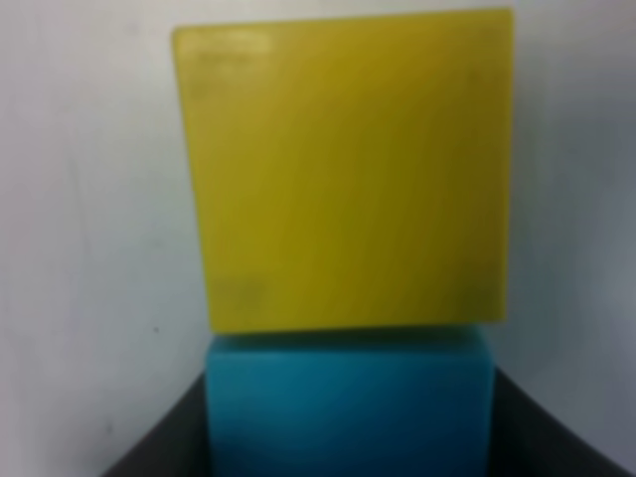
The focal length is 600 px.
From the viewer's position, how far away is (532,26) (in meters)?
0.11

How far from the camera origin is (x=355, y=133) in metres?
0.08

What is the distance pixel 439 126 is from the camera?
3.10 inches

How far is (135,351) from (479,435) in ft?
0.23

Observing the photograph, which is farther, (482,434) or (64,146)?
(64,146)

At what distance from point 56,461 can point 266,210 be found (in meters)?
0.04

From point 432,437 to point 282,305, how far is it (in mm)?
31

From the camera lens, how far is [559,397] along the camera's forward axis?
10.1cm

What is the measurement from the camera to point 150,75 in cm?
10.9

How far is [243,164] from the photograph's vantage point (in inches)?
3.13

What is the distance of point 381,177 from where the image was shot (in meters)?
0.08

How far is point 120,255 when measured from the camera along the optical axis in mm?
118

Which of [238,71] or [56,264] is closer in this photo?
[238,71]

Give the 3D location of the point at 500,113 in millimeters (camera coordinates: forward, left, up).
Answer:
(79, -23, 16)

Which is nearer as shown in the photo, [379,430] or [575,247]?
[379,430]

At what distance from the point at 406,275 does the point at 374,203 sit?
11 mm

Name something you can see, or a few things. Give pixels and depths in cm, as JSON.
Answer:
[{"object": "plain matte cyan-blue cube", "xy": [348, 407], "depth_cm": 9.1}]

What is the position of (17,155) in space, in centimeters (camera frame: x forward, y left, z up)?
(11.3, 5.6, 1.5)
